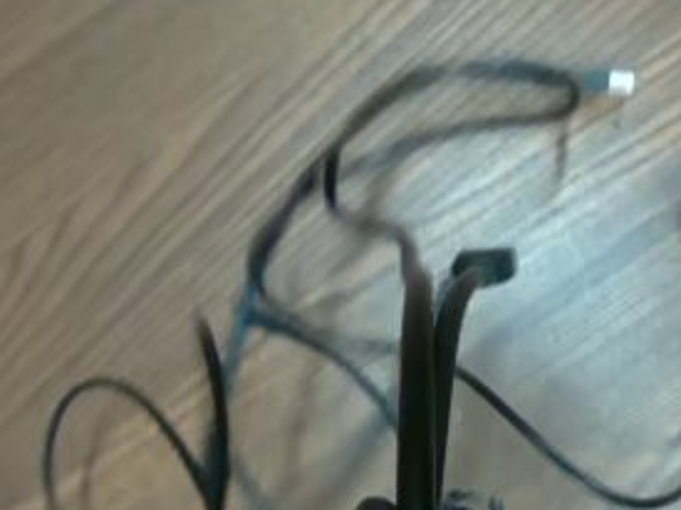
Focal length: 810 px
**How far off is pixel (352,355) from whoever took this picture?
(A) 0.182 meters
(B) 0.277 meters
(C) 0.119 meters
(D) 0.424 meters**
D

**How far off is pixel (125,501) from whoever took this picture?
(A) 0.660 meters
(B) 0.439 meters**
B

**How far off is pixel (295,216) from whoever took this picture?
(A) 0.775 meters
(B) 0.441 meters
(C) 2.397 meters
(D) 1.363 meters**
B

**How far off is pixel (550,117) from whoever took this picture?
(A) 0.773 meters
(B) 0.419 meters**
B

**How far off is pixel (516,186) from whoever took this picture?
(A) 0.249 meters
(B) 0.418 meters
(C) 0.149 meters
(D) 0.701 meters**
B

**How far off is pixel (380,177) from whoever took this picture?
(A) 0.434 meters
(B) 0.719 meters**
A

